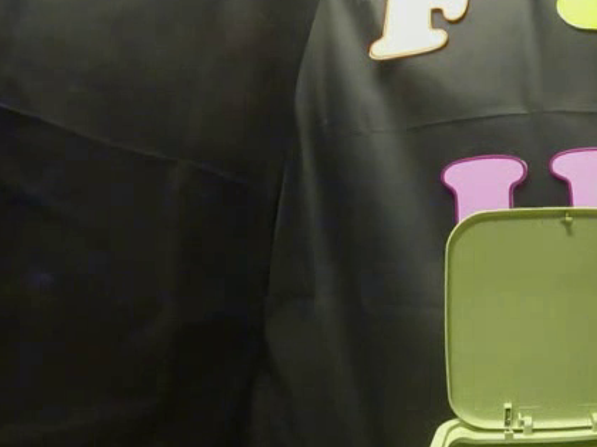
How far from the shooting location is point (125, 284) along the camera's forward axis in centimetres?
55.1

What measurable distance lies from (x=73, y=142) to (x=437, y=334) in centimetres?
65.7

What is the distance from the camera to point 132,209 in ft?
1.856

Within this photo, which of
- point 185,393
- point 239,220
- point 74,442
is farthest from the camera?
point 239,220

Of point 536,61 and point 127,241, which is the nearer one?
point 127,241

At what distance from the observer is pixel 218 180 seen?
28.24 inches

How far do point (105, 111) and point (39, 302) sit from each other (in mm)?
265

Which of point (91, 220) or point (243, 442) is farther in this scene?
point (243, 442)

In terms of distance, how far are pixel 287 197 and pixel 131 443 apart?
56.7 cm

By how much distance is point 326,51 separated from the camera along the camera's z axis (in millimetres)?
937

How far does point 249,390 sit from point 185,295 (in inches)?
10.36

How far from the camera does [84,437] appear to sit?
463 mm

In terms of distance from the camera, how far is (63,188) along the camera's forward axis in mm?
481

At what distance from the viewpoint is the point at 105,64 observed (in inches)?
20.48

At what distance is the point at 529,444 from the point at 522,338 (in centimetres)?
10.3

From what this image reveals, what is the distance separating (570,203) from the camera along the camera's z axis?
2.004ft

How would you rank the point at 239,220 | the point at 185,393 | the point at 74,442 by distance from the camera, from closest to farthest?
the point at 74,442 < the point at 185,393 < the point at 239,220

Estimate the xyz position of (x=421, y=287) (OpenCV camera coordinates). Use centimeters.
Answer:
(21.3, 12.6, 76.2)

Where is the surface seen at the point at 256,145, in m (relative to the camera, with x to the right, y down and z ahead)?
(-0.080, -0.157, 0.804)

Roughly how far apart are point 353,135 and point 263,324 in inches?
17.37

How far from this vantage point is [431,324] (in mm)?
745

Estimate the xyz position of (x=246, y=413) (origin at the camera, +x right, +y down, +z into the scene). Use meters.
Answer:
(-0.112, 0.380, 0.755)
